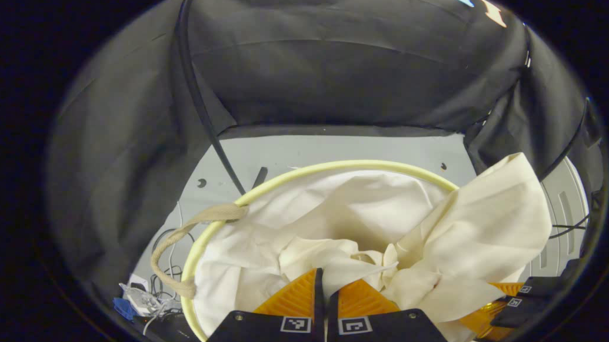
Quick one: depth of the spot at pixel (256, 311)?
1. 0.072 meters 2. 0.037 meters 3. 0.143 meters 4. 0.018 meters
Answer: 1
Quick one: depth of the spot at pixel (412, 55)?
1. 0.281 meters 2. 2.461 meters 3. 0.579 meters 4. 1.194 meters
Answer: 3
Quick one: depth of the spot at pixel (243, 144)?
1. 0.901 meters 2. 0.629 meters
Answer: 1
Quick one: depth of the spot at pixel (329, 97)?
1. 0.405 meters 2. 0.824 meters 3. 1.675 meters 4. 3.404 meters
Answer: 2
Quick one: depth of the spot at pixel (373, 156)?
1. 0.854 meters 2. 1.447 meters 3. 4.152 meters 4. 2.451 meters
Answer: 1
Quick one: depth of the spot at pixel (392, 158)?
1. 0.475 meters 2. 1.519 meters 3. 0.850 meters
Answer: 3
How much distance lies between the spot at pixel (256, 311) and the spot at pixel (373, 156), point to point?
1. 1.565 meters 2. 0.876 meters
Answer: 2
